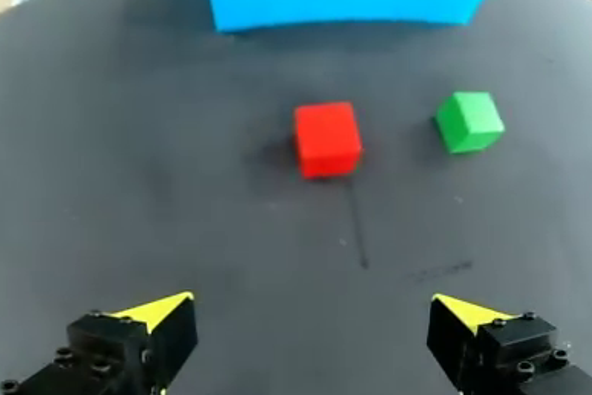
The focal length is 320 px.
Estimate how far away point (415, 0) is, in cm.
21.8
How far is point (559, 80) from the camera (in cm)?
24.7
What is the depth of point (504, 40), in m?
0.253
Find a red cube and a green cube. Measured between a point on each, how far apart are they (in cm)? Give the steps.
Red cube: pixel (326, 135), depth ≈ 16.4 cm
Green cube: pixel (467, 118), depth ≈ 17.7 cm
Difference in the image plane ≈ 8.8 cm
Depth difference = 17.7 - 16.4 = 1.3 cm
Distance = √(difference in the image plane² + depth difference²) = √(8.8² + 1.3²) = 8.9 cm
